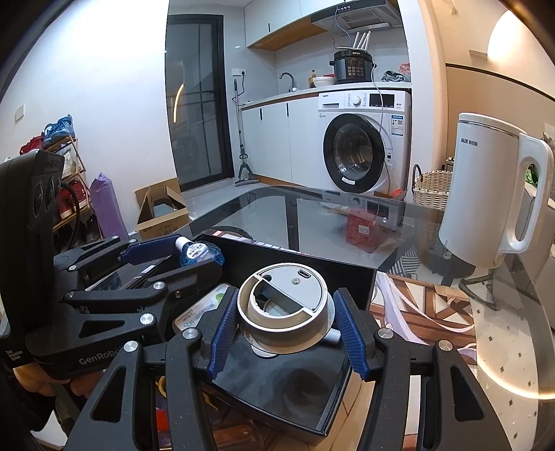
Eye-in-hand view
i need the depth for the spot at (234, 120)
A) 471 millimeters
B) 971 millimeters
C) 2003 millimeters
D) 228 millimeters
C)
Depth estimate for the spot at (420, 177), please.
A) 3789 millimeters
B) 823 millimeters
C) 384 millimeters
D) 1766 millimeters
B)
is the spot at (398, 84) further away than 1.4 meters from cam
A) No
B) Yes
A)
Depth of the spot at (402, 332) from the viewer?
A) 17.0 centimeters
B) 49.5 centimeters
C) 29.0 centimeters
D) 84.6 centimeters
A)
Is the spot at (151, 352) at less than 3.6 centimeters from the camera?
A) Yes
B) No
B)
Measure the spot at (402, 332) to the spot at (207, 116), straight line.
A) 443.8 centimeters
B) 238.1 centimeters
B)
